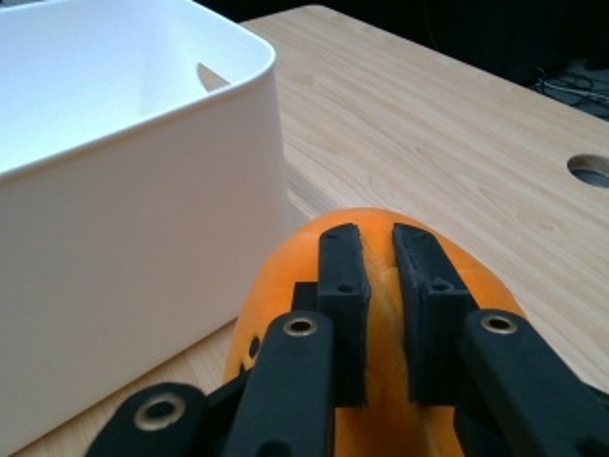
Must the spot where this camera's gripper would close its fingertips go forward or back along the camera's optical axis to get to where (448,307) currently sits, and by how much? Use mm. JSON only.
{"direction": "back", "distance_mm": 38}

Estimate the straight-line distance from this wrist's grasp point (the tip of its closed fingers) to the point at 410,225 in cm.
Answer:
1.4

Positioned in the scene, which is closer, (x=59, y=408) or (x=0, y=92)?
(x=59, y=408)

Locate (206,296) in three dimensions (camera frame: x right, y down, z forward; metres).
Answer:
(-0.052, 0.036, 0.226)

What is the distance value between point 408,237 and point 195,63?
23.2 cm

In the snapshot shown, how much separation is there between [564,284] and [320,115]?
0.282 metres

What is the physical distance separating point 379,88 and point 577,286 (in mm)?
307

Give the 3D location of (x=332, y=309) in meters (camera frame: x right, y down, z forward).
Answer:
(0.005, 0.015, 0.075)

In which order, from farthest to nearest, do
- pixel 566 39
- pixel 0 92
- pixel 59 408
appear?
pixel 566 39
pixel 0 92
pixel 59 408

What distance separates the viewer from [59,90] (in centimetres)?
28.5

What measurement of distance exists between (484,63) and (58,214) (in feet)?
5.769

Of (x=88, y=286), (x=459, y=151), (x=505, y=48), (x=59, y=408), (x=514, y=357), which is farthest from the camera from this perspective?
(x=505, y=48)

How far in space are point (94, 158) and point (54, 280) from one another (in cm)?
5.3

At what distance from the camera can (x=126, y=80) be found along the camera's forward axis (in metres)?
0.303

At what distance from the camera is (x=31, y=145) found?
0.294 meters

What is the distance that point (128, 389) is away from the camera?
238mm

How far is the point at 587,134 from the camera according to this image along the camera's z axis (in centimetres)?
37.9

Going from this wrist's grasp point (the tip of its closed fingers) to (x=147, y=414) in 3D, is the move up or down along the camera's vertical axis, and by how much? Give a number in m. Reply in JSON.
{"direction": "down", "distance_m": 0.019}

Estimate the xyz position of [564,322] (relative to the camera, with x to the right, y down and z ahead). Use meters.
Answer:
(0.160, 0.058, 0.241)

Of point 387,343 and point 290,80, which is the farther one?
point 290,80

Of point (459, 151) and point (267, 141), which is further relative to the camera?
point (459, 151)

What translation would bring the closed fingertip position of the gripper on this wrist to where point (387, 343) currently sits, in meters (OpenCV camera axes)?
(-0.001, 0.017, -0.028)

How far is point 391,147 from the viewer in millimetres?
386

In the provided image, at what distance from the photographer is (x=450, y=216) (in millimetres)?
315

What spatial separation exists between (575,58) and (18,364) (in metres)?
2.335

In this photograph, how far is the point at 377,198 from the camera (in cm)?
33.6

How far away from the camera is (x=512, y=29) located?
1.431 metres
